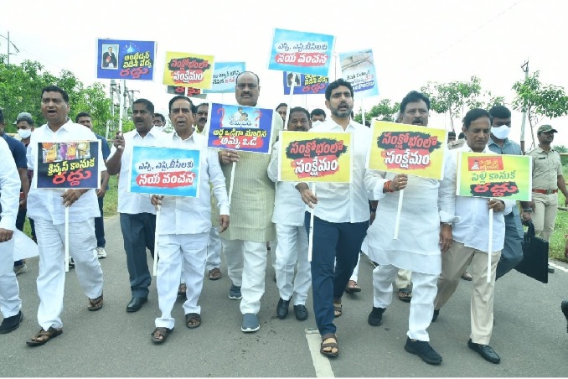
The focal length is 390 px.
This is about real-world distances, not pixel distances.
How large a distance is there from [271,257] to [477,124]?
3687 millimetres

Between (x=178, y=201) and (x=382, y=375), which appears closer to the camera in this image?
(x=382, y=375)

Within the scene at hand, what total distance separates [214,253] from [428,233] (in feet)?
9.64

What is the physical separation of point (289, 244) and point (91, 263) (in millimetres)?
1946

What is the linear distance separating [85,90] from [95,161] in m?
14.8

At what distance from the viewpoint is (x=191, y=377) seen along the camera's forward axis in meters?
2.78

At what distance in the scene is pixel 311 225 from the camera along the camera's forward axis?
3381 mm

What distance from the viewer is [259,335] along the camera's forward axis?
3486 mm

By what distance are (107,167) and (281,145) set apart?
7.11 ft

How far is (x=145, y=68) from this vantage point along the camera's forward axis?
193 inches

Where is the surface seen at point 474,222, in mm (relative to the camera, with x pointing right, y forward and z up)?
(1570, 3248, -273)

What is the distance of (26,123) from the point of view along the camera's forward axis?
639cm

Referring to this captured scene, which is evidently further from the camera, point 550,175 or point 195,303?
point 550,175

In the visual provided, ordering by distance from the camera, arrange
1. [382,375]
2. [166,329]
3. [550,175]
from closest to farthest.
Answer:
[382,375], [166,329], [550,175]

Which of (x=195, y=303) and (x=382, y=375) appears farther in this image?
(x=195, y=303)

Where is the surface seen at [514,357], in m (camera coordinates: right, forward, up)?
(1.84, 3.14, -1.34)

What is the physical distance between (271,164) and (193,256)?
45.1 inches

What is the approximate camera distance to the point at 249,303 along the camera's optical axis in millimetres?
3697

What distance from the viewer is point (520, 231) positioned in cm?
380

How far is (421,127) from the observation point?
320 centimetres

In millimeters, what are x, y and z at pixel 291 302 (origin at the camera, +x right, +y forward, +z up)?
(79, 4348, -1243)

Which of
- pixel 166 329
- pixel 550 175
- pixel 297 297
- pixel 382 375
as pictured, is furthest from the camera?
pixel 550 175

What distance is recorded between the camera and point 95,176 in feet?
11.4
